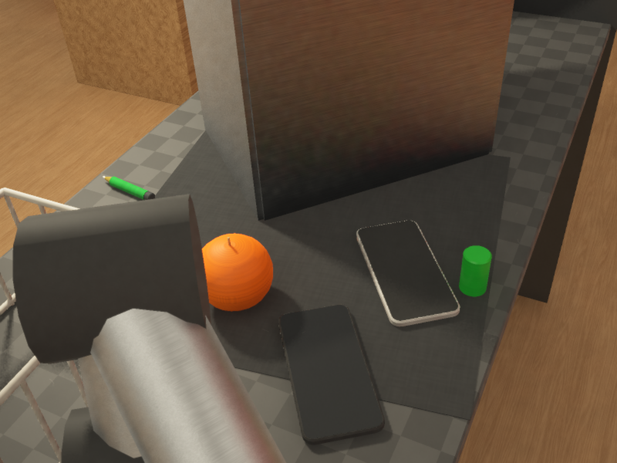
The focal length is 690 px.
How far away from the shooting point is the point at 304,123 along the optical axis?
2.586 ft

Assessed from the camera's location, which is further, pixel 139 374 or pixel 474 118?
pixel 474 118

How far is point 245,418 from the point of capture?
353 millimetres

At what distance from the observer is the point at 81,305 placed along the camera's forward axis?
1.148 feet

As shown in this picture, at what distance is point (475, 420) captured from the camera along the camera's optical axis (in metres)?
1.44

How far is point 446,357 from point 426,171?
312mm

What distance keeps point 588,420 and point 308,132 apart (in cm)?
99.9

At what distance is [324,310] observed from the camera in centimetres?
72.0

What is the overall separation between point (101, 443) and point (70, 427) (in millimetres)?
24

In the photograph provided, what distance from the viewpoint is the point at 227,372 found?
1.195 ft

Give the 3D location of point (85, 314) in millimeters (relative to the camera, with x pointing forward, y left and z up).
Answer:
(352, 114, -42)

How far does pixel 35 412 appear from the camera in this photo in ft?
1.80

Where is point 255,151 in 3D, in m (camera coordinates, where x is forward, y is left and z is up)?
(0.790, 0.061, 0.092)

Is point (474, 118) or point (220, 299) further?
point (474, 118)

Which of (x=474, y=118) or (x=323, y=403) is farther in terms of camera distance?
(x=474, y=118)

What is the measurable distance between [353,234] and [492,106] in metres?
0.26

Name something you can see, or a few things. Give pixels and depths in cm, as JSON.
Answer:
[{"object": "phone", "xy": [406, 274], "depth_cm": 75.6}, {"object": "cylinder", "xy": [475, 271], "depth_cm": 71.1}, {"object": "marker", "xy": [129, 188], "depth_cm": 89.8}]

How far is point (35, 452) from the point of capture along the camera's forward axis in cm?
61.8
